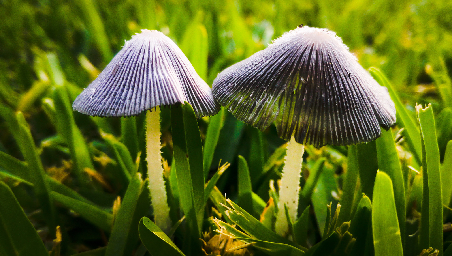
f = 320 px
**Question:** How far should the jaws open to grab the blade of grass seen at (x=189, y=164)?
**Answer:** Roughly 0.5 centimeters.

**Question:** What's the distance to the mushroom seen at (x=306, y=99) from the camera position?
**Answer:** Roughly 5.2 centimeters.

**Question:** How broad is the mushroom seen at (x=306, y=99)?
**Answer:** Roughly 3.4 centimeters.

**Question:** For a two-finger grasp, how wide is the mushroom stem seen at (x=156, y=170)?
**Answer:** Roughly 0.3 centimeters.

